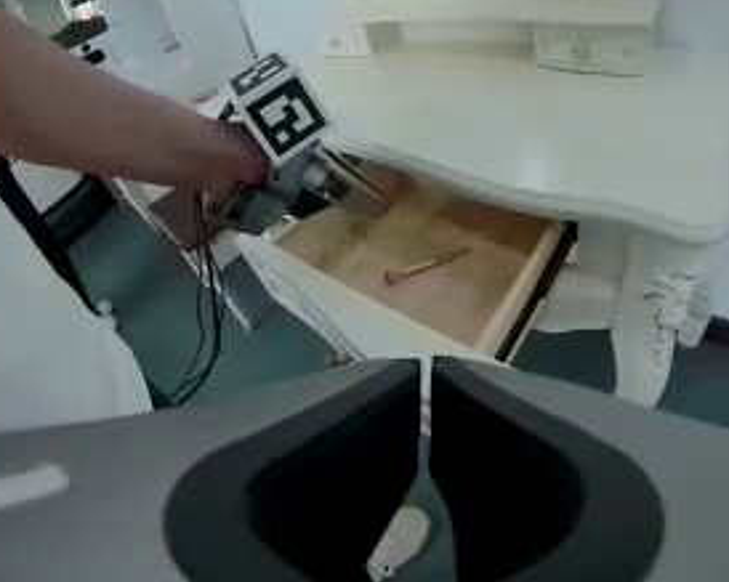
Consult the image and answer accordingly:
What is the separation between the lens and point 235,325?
4.966 ft

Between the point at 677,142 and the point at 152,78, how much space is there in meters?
1.645

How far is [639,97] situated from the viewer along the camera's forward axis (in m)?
0.405

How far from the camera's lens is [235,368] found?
1.398 m

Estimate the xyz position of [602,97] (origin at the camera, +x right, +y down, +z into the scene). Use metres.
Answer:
(0.319, -0.247, 0.430)

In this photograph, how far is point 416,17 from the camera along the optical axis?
2.049 ft

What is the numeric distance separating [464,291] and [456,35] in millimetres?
530

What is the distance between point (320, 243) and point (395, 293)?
138 millimetres

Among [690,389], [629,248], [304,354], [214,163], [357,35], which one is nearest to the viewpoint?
[214,163]

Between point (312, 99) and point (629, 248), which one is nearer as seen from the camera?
point (312, 99)

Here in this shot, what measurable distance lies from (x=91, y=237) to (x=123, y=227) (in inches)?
10.62

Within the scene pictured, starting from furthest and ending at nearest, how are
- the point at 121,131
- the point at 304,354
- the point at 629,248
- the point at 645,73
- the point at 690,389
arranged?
1. the point at 304,354
2. the point at 690,389
3. the point at 645,73
4. the point at 629,248
5. the point at 121,131

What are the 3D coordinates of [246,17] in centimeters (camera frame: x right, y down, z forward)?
(-49.0, -99.6, 126.9)

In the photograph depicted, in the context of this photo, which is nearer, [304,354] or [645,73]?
[645,73]

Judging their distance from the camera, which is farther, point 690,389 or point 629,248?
point 690,389

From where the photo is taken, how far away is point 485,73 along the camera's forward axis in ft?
1.866

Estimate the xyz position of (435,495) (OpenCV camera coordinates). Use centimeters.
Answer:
(15.6, 50.3, 96.9)

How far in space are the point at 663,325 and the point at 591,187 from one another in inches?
7.77

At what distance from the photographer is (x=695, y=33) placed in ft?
1.372

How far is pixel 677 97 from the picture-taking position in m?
0.383

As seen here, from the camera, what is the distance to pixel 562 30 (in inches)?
17.73

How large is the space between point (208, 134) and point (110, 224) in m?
2.526

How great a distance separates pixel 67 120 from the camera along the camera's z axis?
250 mm
